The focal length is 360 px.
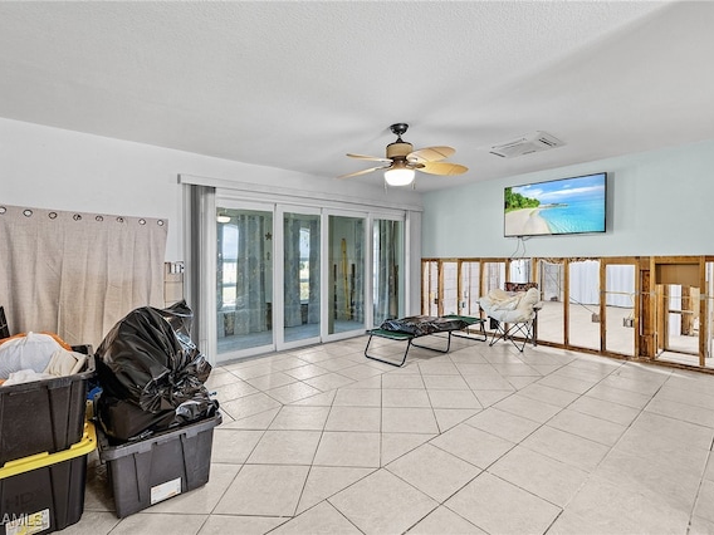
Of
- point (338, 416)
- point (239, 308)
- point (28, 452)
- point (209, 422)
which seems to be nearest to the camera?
point (28, 452)

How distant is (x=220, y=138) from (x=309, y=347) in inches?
116

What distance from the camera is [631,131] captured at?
350 centimetres

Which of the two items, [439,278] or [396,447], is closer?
[396,447]

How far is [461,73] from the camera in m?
2.38

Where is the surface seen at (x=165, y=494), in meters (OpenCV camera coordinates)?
(-0.99, 1.18, 1.87)

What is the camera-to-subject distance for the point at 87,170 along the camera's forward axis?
3483mm

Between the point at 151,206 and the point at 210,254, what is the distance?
2.57ft

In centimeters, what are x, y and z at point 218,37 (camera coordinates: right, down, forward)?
(-77, -128, 200)

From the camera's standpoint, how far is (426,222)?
261 inches

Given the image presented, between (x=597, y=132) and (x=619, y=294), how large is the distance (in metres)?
2.17

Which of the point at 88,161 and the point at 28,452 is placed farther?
the point at 88,161

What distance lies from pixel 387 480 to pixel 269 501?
2.11ft

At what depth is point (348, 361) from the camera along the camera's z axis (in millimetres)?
4406

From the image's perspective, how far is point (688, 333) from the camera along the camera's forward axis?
16.5 ft

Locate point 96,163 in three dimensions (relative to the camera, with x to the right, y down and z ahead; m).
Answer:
(-2.55, -1.01, 3.53)

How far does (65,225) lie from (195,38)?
94.8 inches

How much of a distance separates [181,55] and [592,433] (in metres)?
3.67

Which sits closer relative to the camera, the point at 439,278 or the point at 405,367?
the point at 405,367

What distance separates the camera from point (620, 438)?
96.0 inches

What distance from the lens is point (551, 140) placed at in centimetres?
366

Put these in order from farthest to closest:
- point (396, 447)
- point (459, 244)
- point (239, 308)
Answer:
1. point (459, 244)
2. point (239, 308)
3. point (396, 447)

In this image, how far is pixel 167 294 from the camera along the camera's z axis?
13.0 ft
